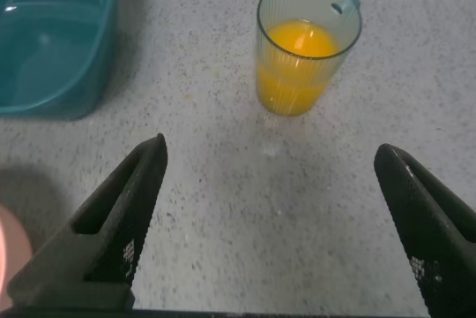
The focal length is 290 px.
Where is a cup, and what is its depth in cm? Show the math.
Position in the image: (308, 34)
Endpoints: (256, 57), (345, 57)
Size in the image = 345 - 256 = 89 px
Actual size ~ 7.3 cm
Distance = focal length * actual size / size in the image = 290 * 7.3 / 89 = 23.8 cm
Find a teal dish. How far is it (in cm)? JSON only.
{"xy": [40, 41], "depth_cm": 33.2}
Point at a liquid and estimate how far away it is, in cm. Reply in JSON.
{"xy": [293, 83], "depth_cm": 25.0}
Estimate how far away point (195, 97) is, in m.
0.319
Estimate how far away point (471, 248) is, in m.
0.073
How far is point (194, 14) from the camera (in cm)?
35.6
